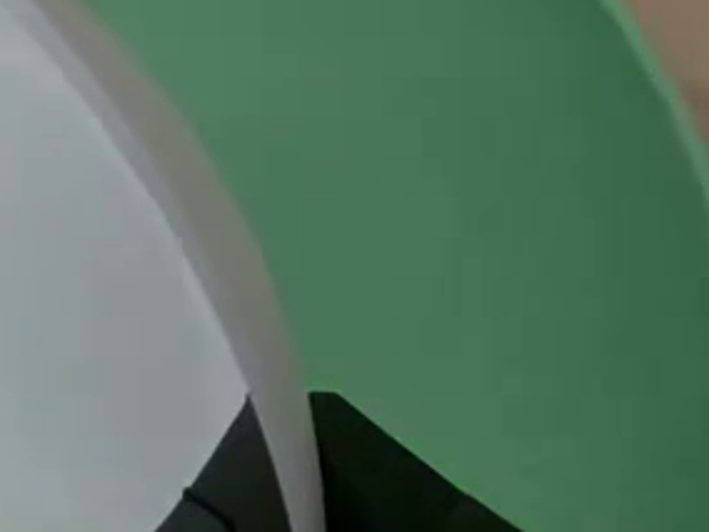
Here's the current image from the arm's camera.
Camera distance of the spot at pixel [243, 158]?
184 millimeters

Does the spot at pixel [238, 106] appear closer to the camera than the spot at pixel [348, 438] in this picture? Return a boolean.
false

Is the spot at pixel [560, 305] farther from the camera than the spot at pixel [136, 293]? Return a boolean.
true

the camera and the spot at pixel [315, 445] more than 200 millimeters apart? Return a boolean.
false

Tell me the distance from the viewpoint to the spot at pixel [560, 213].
165 millimeters

